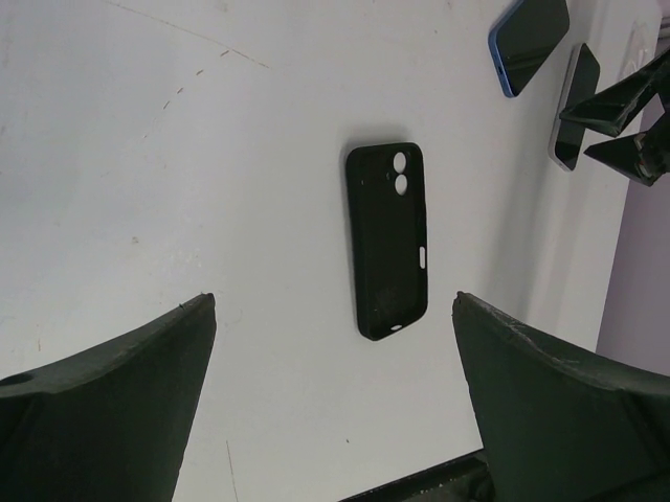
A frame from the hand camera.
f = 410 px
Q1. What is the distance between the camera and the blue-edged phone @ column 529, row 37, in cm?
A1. Around 41.9 centimeters

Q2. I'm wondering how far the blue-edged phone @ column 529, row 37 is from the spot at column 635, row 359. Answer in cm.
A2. Around 58.5 centimeters

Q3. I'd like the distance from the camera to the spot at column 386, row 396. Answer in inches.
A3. Around 14.3 inches

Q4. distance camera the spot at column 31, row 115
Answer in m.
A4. Around 0.178 meters

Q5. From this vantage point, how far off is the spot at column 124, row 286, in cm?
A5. Around 21.2 centimeters

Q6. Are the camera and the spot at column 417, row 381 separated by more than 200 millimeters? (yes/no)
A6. Yes

